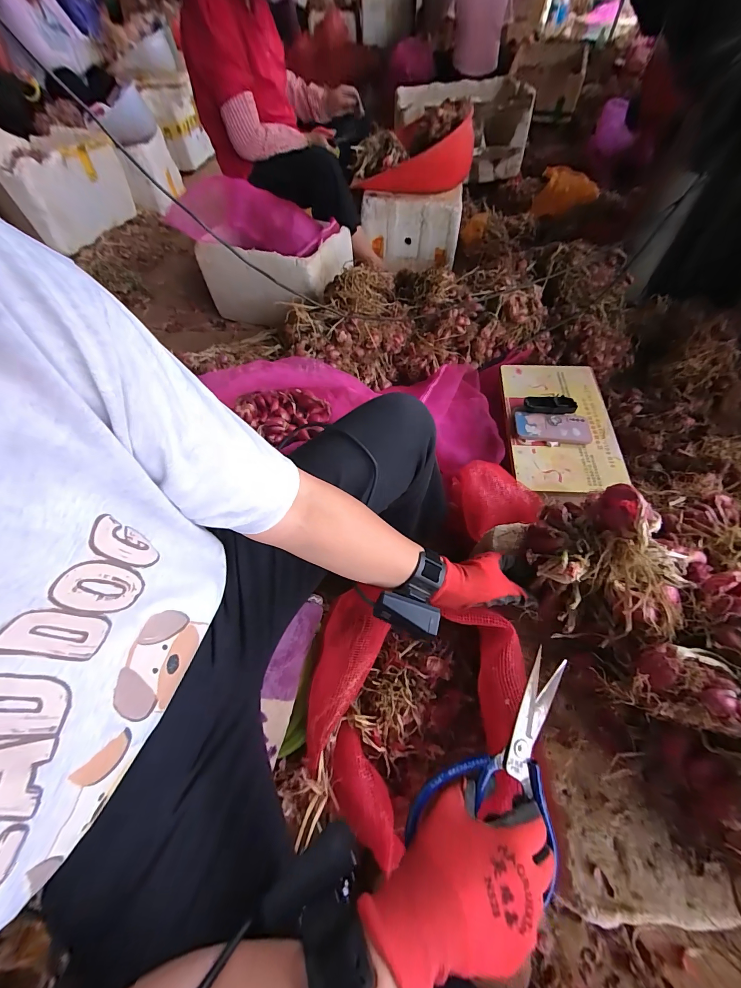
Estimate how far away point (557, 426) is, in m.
0.796
